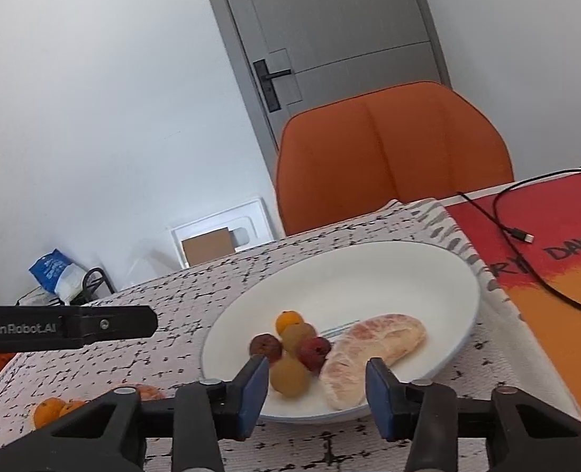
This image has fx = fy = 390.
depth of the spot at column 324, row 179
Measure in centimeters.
76.2 cm
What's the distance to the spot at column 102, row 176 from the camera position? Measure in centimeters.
179.9 cm
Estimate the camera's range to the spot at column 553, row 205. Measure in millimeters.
397 mm
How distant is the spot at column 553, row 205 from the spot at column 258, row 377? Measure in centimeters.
43.8 cm
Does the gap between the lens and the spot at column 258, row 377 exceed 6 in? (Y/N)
N
